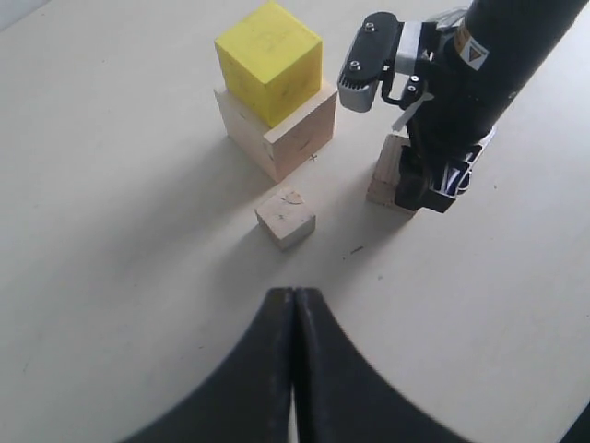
[request] I'm trying to figure out how much farther back point <484, 163> is than point <491, 359>. Any idea?
[A] 14 centimetres [B] 7 centimetres [C] 28 centimetres
[reply] B
[request] Quick one: point <244, 32> or point <349, 385>, which is farther out from the camera?
[A] point <349, 385> [B] point <244, 32>
[reply] B
[request] Give me the range from the camera to point <118, 258>.
[A] 43 centimetres [B] 23 centimetres [C] 12 centimetres [D] 6 centimetres
[reply] A
[request] How far from the camera would you say point <285, 245> is?
[A] 74 centimetres [B] 41 centimetres [C] 133 centimetres
[reply] B
[request] Distance of point <373, 141> relative to point <491, 359>?
[A] 13 centimetres [B] 23 centimetres [C] 4 centimetres [D] 7 centimetres
[reply] B
